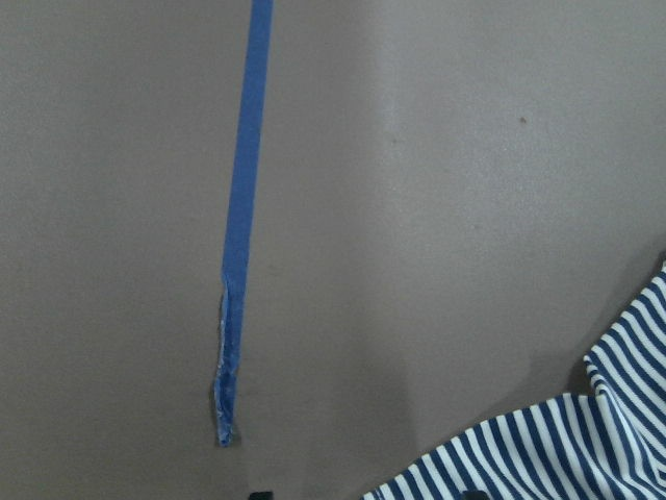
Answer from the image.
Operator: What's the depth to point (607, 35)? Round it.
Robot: ~24 centimetres
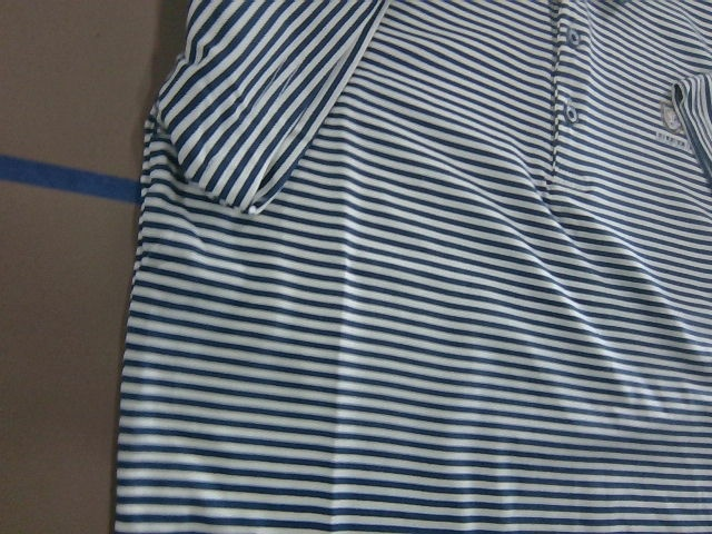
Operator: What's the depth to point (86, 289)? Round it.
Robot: ~20 centimetres
